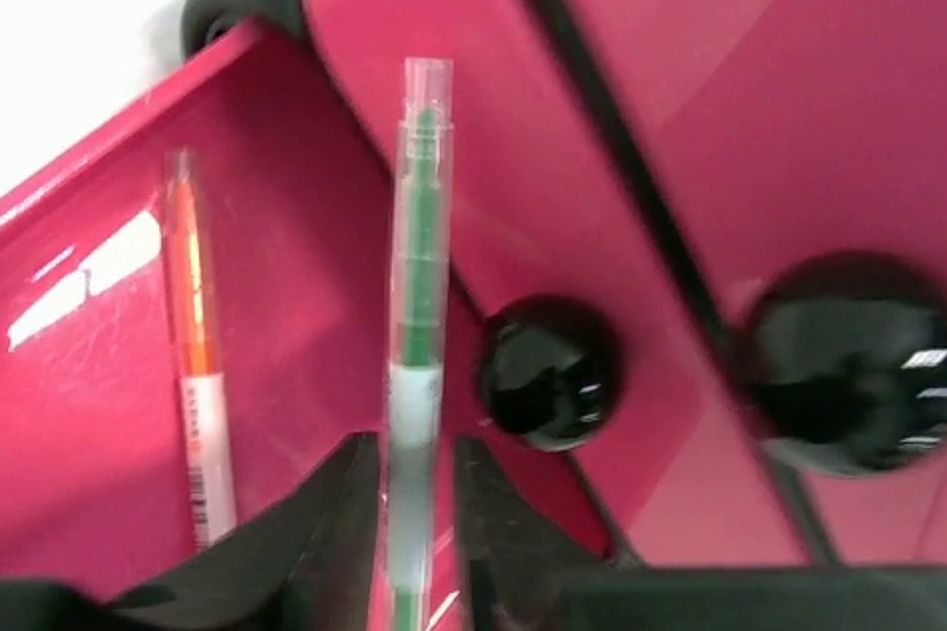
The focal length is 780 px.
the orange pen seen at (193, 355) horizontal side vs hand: Left.
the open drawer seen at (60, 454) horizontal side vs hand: Left.
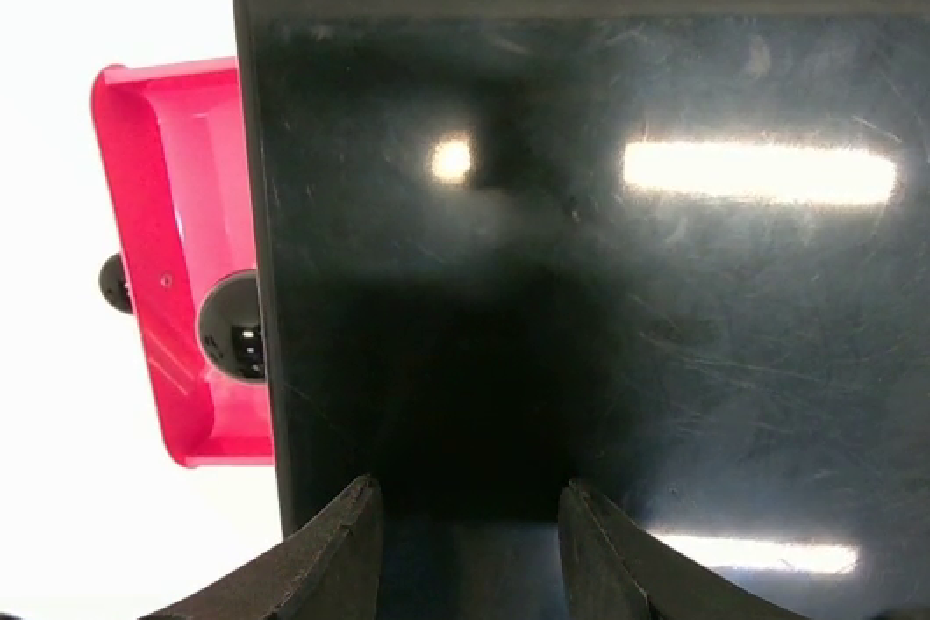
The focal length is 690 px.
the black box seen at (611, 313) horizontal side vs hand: Right.
